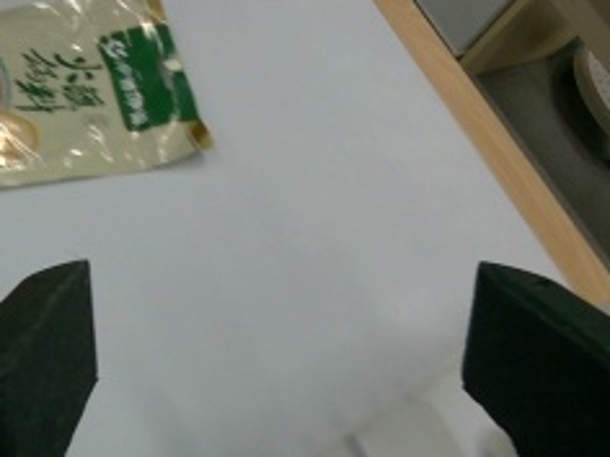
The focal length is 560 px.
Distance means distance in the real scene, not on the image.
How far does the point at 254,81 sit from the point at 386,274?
168mm

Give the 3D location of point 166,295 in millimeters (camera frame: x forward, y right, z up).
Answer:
(300, -76, -37)

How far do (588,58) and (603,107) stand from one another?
0.537 ft

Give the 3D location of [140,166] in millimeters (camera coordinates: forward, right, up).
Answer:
(330, -99, 37)

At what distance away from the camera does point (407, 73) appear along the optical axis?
0.503 metres

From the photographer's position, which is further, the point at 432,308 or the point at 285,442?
the point at 432,308

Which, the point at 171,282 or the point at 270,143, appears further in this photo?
the point at 270,143

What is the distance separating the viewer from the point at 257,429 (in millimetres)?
289

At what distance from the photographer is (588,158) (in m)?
1.776

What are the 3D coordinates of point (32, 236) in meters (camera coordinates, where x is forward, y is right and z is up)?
(0.280, -0.143, -0.004)

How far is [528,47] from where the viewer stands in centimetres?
177.9

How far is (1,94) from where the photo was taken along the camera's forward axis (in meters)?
0.295

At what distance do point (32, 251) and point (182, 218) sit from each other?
0.088m

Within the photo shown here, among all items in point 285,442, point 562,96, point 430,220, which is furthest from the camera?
point 562,96

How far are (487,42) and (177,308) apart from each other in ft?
4.779

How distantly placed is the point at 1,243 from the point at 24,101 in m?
0.086

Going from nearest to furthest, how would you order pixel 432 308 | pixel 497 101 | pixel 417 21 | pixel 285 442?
pixel 285 442 → pixel 432 308 → pixel 417 21 → pixel 497 101

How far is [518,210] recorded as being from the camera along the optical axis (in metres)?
0.514

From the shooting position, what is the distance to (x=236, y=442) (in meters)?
0.280

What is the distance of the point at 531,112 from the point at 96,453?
1.750 m

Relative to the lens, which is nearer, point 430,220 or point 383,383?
point 383,383

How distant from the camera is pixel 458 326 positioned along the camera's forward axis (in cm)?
39.1

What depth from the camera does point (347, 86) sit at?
0.458 meters
